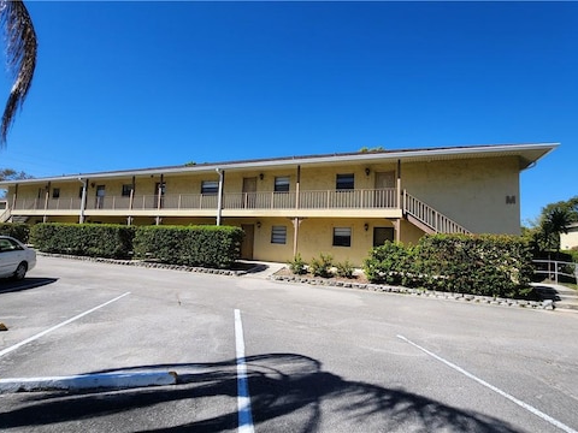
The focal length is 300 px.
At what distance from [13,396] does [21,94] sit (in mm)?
3329

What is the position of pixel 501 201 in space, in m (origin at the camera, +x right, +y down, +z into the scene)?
(9.40, -0.67, 12.47)

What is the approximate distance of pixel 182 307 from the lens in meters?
7.30

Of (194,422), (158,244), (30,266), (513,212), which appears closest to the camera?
(194,422)

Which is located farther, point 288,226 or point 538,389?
point 288,226

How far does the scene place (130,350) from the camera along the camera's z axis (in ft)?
15.2

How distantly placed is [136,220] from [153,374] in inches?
794

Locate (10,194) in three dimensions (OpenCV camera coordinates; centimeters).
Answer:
(-2407, -196, 2818)

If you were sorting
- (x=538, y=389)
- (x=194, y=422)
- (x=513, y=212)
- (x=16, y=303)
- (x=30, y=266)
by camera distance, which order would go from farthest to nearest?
(x=513, y=212) → (x=30, y=266) → (x=16, y=303) → (x=538, y=389) → (x=194, y=422)

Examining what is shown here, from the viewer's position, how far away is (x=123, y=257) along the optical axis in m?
17.0

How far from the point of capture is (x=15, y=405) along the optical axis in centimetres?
313

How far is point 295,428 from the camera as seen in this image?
2.72m

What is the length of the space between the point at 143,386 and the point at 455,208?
13.6 m

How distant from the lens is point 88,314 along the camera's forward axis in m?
6.54

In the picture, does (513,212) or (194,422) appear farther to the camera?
(513,212)

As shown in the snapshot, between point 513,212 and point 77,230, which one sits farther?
point 77,230

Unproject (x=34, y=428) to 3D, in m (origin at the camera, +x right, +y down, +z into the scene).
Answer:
(-2.16, 1.82, 2.75)

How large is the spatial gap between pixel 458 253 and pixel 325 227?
7341 mm

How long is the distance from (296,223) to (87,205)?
17072 mm

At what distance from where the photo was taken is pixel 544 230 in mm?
13614

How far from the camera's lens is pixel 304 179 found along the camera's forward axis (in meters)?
16.6

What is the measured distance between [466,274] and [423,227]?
9.39ft

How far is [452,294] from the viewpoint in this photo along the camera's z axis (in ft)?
30.6
